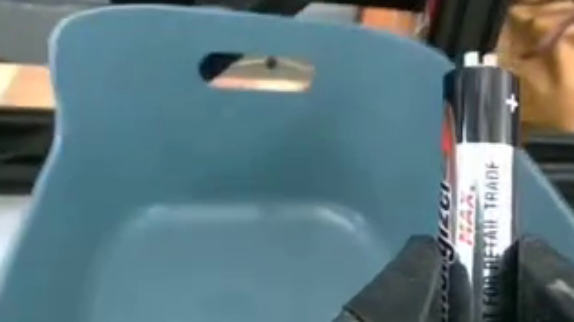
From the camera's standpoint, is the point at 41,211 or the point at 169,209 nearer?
the point at 41,211

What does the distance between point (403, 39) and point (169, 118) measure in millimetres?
126

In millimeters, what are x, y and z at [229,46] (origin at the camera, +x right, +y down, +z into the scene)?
(-27, -57, 305)

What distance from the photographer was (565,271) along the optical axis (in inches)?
3.18

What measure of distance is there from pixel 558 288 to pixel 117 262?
0.873ft

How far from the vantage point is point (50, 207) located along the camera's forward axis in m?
0.249

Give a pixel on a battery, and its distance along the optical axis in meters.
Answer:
[478, 202], 0.093 meters

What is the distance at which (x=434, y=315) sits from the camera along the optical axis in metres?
0.080

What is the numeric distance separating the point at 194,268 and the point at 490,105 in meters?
0.242

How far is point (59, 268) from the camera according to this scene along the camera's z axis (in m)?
0.256

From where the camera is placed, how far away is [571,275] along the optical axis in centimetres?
7.9

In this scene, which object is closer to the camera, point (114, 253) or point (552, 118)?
point (114, 253)

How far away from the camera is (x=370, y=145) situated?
325 millimetres

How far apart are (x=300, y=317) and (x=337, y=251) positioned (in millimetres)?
53

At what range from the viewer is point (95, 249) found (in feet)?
1.001

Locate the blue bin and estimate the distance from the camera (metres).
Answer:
(139, 224), 0.330 metres

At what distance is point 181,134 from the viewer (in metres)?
0.325

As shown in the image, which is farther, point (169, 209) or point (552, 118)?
point (552, 118)

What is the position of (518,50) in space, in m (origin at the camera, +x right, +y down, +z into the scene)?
(0.410, -0.197, 0.998)
